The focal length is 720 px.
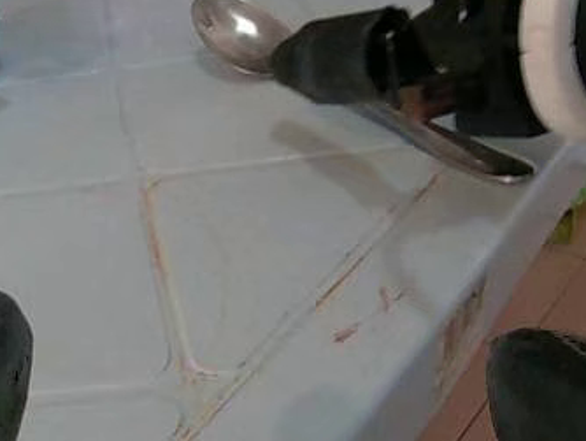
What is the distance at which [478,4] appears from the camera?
0.22 m

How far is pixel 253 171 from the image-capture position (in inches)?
10.55

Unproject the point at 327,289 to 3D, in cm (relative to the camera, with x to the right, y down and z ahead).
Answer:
(1.0, 2.0, 21.1)

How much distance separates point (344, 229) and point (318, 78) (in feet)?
0.20

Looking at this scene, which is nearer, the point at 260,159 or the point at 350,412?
the point at 350,412

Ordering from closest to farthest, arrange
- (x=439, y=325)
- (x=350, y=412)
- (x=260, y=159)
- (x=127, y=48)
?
(x=350, y=412), (x=439, y=325), (x=260, y=159), (x=127, y=48)

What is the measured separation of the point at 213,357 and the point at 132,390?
2.4cm

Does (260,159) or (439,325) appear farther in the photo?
(260,159)

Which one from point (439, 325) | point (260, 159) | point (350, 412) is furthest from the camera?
point (260, 159)

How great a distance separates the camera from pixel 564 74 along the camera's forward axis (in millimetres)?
205

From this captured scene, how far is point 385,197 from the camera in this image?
247mm

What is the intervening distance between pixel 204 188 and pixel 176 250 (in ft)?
0.12

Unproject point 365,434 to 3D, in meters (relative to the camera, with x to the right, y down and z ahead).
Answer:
(0.018, 0.053, 0.173)

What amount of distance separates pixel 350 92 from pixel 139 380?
5.05 inches

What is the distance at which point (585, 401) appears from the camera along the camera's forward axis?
0.08m

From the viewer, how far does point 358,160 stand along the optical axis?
0.878ft

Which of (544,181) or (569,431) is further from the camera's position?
(544,181)

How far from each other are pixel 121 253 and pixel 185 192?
3.9 centimetres

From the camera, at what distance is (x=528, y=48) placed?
8.11 inches

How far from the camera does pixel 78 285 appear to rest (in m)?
0.22

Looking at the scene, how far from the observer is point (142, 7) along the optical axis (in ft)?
1.42

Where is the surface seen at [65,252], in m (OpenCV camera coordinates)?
(-0.077, 0.010, 0.235)

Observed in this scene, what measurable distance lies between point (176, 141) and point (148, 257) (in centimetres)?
7.6
